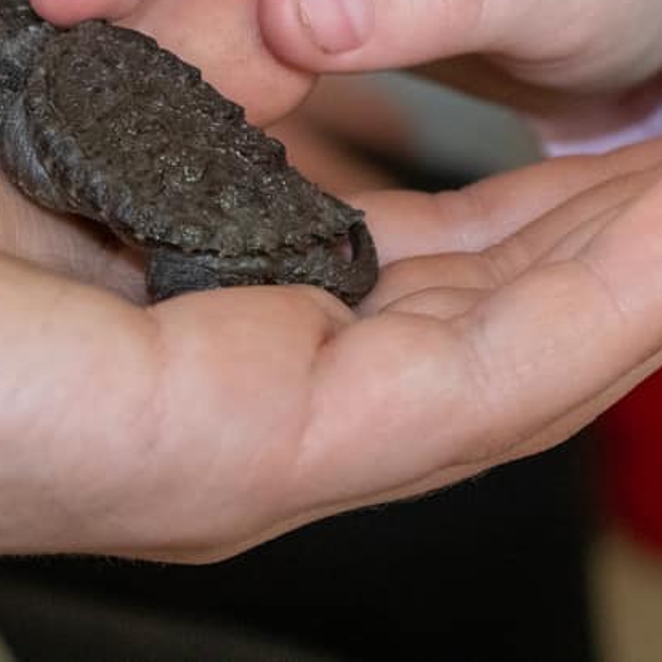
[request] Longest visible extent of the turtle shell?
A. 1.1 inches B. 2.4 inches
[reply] A.
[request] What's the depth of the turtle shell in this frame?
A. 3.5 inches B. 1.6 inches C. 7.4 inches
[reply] C.
